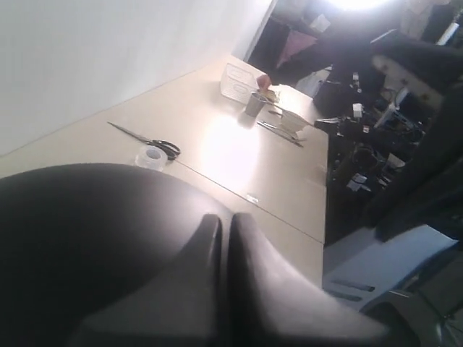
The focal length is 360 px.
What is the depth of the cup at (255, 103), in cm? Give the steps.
Actual size: about 8.2 cm
Edges: (248, 115), (261, 95)
Size in pixels = sqrt((261 - 248)^2 + (115 - 95)^2) = 24 px
Distance from the camera = focal length * actual size / size in pixels = 360 * 8.2 / 24 = 123.0 cm
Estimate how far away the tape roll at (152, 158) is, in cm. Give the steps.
Actual size: about 6.0 cm
Edges: (138, 154), (166, 161)
Size in pixels = sqrt((166 - 138)^2 + (161 - 154)^2) = 29 px
Distance from the camera = focal length * actual size / size in pixels = 360 * 6.0 / 29 = 74.5 cm
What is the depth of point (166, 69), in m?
1.054
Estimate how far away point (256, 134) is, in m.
1.155
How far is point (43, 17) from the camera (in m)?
0.524
